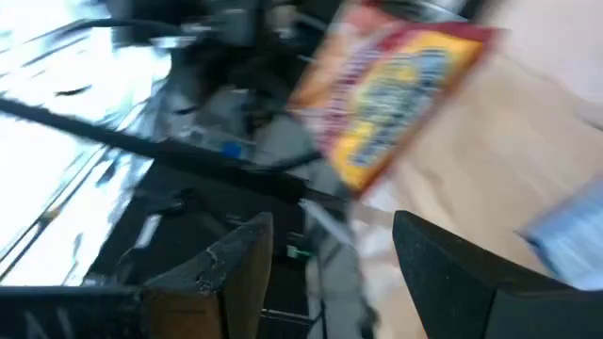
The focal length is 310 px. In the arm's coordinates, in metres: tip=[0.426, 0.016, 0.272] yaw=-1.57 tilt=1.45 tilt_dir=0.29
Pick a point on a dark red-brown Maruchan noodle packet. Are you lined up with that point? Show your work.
Dark red-brown Maruchan noodle packet: pixel (367, 88)
Where the gripper would land if lowered vertically: right of the image
Gap right in the image ≈ -0.002 m
Gap up in the image ≈ 0.159 m
Image right, in the arm's axes = (cos(yaw), sin(yaw)) = (cos(-1.57), sin(-1.57)) = (0.001, -1.000)
Image up, in the arm's axes = (-sin(yaw), cos(yaw)) = (1.000, 0.001)
Move = gap right × image right + gap up × image up = -0.002 × (0.001, -1.000) + 0.159 × (1.000, 0.001) = (0.159, 0.002) m
New position = tip + move = (0.426, 0.016) + (0.159, 0.002) = (0.585, 0.018) m
Distance to move = √(0.159² + 0.002²) = 0.159 m
Lined up (within 0.02 m)? 0.159 ≥ 0.02, so no
